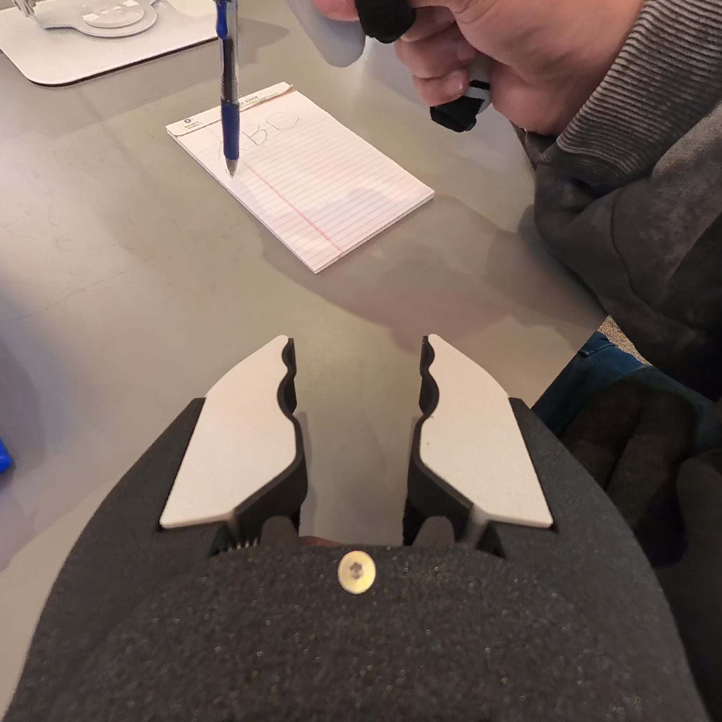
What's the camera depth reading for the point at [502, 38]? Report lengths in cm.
approx. 13.5 centimeters

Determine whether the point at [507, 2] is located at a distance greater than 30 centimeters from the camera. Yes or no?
no

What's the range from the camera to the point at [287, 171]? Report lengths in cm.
approx. 25.5 centimeters

